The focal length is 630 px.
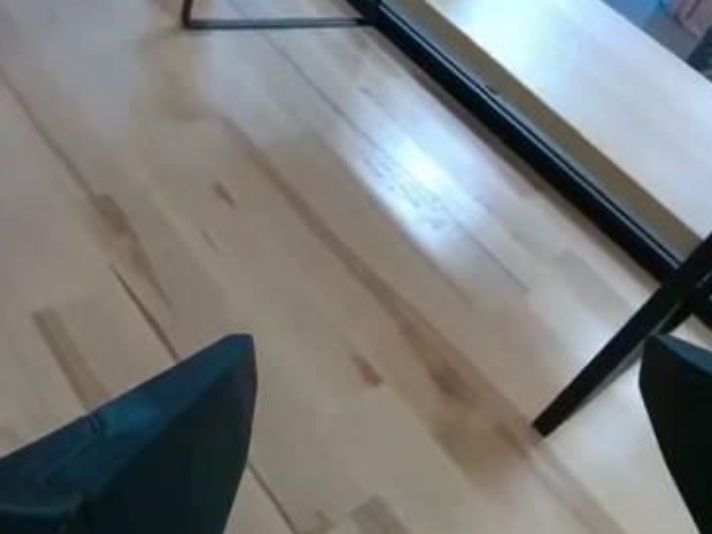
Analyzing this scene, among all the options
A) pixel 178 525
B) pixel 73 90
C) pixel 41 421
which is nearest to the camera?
pixel 178 525

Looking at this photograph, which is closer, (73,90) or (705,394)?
(705,394)

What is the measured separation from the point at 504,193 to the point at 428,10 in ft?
0.669

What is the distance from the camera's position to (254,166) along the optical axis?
1.409 ft

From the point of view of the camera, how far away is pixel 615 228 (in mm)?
500

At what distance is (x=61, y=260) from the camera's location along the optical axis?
33.6 centimetres

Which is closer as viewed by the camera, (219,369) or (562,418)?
(219,369)

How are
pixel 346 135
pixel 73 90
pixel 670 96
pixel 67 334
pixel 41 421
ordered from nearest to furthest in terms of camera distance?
pixel 41 421
pixel 67 334
pixel 670 96
pixel 73 90
pixel 346 135

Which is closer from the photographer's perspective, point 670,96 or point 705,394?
point 705,394

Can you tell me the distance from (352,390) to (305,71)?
304 millimetres

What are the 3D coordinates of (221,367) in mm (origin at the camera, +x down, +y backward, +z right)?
(14, -92, -19)

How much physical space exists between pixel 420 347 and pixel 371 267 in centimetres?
6.2

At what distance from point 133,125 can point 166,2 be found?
17.3cm

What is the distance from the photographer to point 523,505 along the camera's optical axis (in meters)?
0.313

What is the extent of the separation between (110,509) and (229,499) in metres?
0.033

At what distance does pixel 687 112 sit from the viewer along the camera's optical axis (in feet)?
1.136

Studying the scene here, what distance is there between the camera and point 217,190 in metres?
0.405

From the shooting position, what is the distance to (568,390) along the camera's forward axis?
32.5 centimetres

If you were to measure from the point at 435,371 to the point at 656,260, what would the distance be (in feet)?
0.781

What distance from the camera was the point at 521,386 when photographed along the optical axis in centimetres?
36.6

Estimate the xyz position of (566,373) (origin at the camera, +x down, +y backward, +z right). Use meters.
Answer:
(0.066, -0.384, 0.131)

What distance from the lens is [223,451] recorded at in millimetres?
90

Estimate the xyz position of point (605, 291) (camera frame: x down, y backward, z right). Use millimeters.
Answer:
(18, -451, 183)
